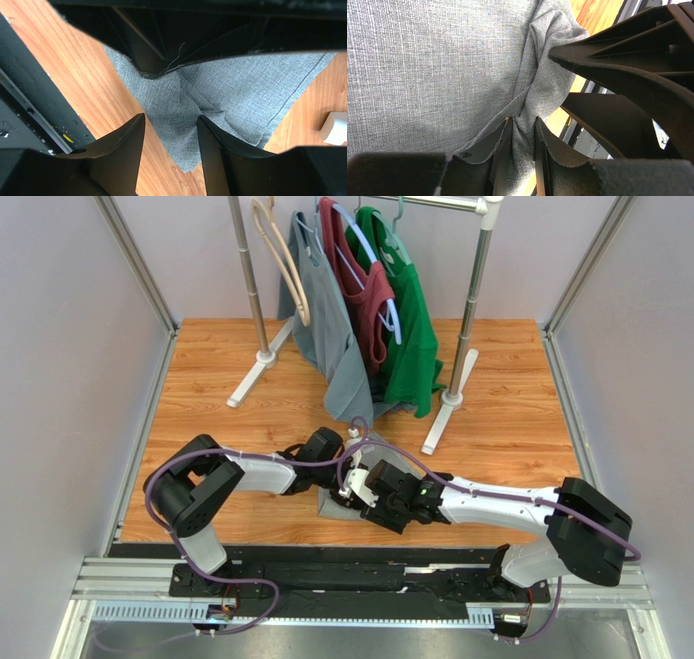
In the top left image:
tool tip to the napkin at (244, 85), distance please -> The gap is 7.8 centimetres.
